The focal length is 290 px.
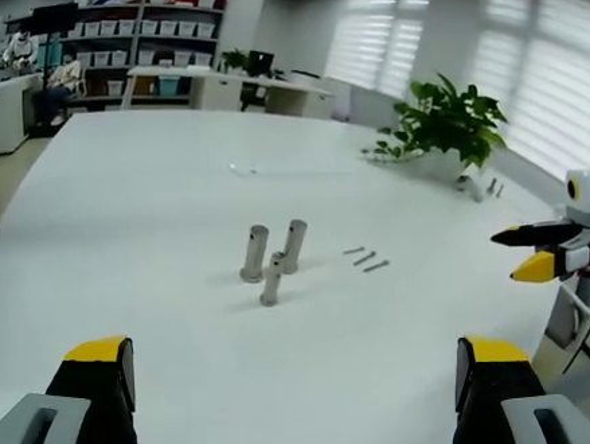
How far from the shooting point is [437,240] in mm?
507

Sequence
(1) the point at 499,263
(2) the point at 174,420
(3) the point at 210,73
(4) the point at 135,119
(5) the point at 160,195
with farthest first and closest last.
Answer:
(3) the point at 210,73 → (4) the point at 135,119 → (1) the point at 499,263 → (5) the point at 160,195 → (2) the point at 174,420

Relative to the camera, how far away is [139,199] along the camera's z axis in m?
0.395

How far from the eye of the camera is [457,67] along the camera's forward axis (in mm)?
2168

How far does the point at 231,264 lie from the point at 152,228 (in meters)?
0.124

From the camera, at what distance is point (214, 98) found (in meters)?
2.621

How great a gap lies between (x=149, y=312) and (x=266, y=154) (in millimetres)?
525

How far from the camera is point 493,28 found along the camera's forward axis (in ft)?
5.572

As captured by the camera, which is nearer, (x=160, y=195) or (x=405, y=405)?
(x=405, y=405)

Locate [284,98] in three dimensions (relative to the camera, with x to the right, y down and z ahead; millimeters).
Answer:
(-134, -1586, 3443)

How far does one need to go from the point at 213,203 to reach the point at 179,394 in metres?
0.305

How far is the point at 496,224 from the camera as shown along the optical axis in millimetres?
691

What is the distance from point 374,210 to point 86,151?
63.6cm

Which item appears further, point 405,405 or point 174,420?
point 405,405

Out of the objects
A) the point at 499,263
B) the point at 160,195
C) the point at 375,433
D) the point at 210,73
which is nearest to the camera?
the point at 375,433

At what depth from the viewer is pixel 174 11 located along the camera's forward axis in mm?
3548

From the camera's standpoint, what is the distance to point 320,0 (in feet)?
12.717

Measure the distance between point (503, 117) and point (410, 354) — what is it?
32.46 inches

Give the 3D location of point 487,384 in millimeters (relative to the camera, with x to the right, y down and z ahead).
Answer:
(62, 52, 65)

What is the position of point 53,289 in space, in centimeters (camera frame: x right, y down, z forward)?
(-25.5, 7.3, 21.4)

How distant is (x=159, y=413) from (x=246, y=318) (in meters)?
0.130

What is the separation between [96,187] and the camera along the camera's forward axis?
0.391 m
